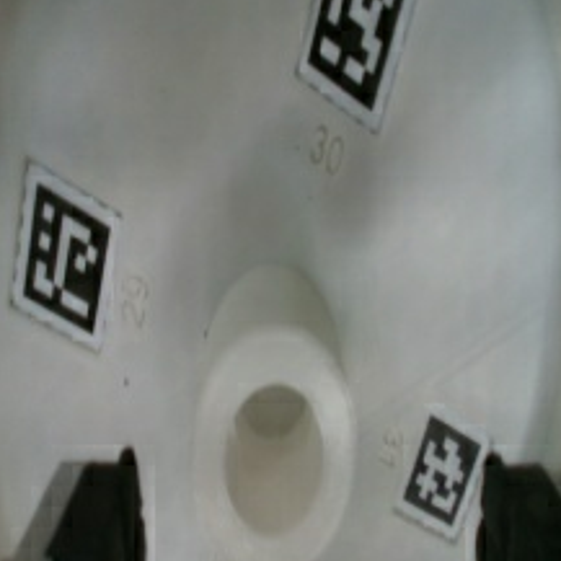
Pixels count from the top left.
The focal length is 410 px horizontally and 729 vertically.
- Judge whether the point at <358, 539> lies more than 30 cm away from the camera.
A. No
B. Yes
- A
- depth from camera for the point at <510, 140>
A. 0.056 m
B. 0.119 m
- B
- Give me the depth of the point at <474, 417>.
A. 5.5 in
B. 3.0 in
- A
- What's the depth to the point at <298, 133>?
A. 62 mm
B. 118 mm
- B
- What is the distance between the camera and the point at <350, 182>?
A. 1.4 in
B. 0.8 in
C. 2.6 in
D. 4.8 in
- D
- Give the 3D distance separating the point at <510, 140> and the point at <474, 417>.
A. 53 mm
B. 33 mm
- A
